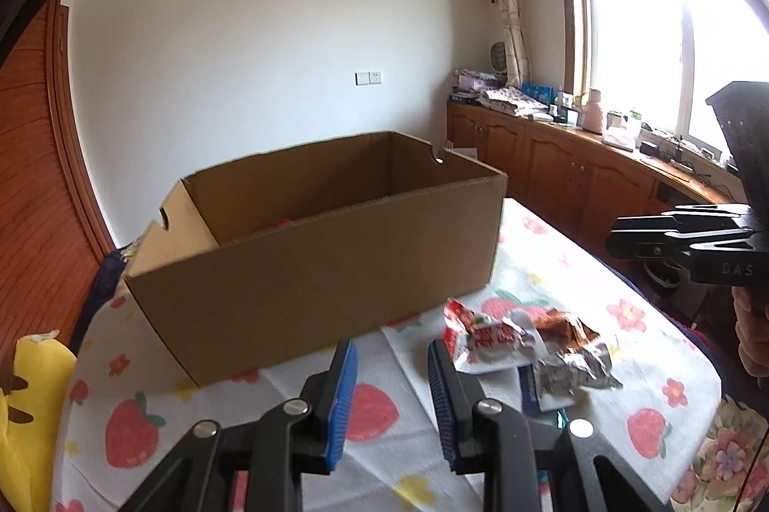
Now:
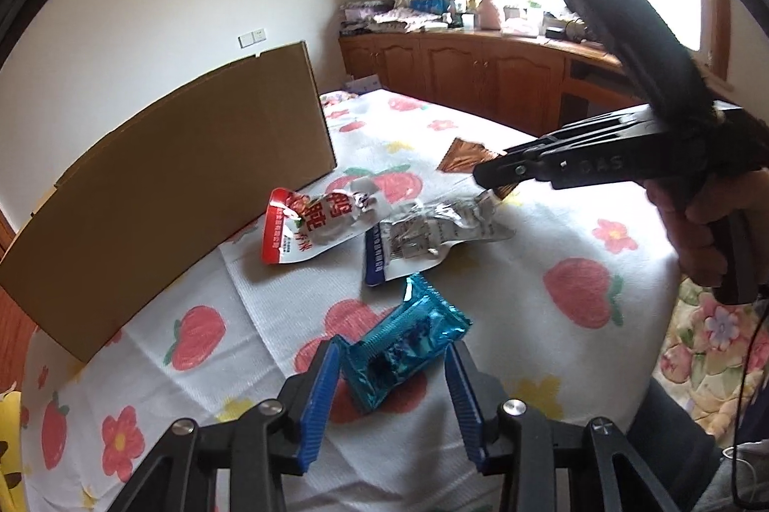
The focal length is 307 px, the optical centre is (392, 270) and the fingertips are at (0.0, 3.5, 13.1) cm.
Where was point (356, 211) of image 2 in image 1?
[517, 342]
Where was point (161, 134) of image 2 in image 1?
[381, 225]
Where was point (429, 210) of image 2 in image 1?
[572, 360]
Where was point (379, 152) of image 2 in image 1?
[523, 279]
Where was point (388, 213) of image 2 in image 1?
[545, 355]
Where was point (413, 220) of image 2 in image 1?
[562, 367]
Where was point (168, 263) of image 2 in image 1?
[332, 332]
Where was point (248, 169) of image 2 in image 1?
[431, 274]
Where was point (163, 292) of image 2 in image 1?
[316, 353]
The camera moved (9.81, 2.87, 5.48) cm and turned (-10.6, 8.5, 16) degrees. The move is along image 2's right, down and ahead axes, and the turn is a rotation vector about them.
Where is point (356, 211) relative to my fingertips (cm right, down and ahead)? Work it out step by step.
Same point in image 1: (517, 342)
Lens distortion: too large to triangulate
Estimated depth ≈ 19.9 cm
Right of the camera = (x − centre x) × depth ÷ focal length = (356 − 392) × 19.9 ÷ 307 = -2.3 cm
Down from the camera = (y − centre y) × depth ÷ focal length = (211 − 270) × 19.9 ÷ 307 = -3.8 cm
Offset = (right, down, depth) − fingertips = (-2.3, -3.8, 19.9) − (0.0, 3.5, 13.1) = (-2.3, -7.3, 6.8) cm
Between the fingers? no
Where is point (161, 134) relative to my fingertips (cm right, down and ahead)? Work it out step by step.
Same point in image 1: (381, 225)
Lens distortion: too large to triangulate
Estimated depth ≈ 14.1 cm
Right of the camera ≈ -15.0 cm
Down from the camera ≈ -8.8 cm
Offset = (right, down, depth) − fingertips = (-15.0, -8.8, 14.1) − (0.0, 3.5, 13.1) = (-15.0, -12.3, 1.0) cm
Between the fingers? no
